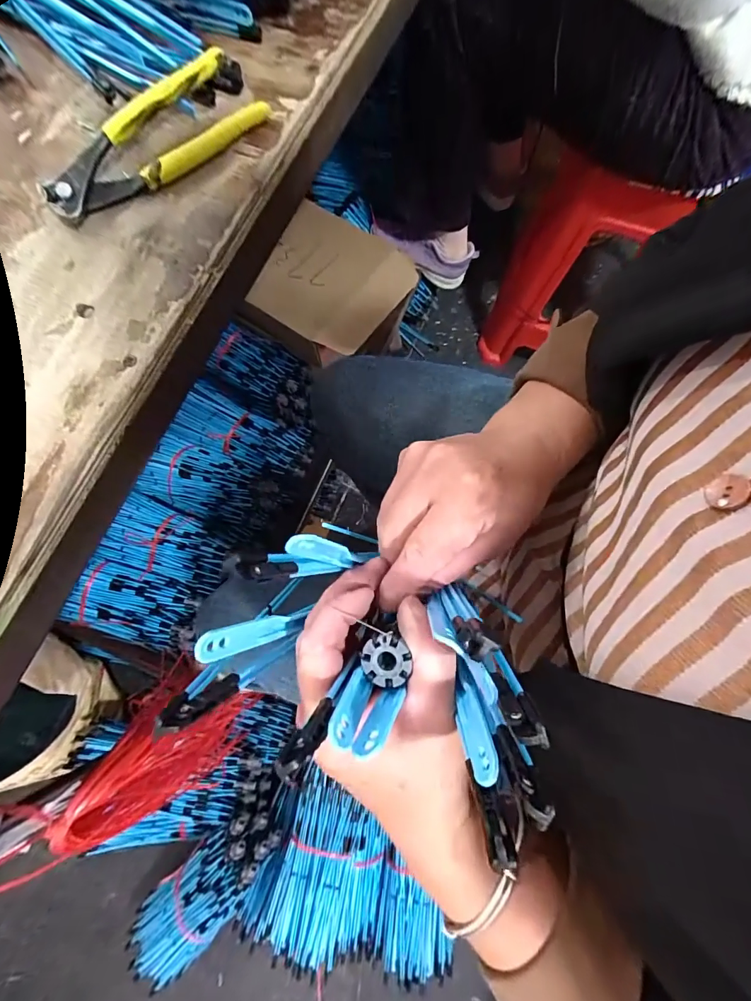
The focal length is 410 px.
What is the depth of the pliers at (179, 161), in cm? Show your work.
Edges: (70, 225), (263, 101)
Real size across the line of sight ≈ 16.2 cm
Apparent size = √((263 - 70)² + (225 - 101)²) = 229 px
Distance from the camera = focal length × real size / apparent size = 410 × 16.2 / 229 = 29.0 cm
